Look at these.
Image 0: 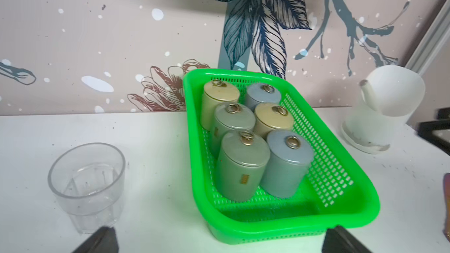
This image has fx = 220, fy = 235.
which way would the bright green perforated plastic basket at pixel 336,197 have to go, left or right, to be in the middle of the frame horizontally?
left
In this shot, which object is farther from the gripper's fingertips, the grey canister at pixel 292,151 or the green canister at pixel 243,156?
the grey canister
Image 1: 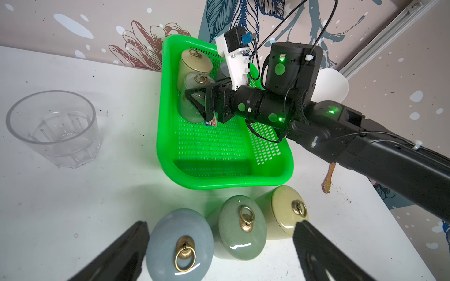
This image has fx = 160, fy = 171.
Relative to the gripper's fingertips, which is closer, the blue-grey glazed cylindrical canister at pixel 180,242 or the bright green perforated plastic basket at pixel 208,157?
the blue-grey glazed cylindrical canister
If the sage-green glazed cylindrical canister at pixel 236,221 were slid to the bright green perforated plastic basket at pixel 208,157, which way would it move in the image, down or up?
up
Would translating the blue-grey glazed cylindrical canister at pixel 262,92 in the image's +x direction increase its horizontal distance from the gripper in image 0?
yes
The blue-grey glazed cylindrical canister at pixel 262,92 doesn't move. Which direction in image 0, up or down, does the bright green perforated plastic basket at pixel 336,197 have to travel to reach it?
up
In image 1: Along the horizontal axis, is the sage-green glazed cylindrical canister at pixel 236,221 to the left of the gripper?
no
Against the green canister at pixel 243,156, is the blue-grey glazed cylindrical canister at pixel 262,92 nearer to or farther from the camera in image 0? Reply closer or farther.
farther
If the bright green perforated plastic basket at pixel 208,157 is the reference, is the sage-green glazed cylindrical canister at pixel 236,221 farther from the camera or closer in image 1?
closer
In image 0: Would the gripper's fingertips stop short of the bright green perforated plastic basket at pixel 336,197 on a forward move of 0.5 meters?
no
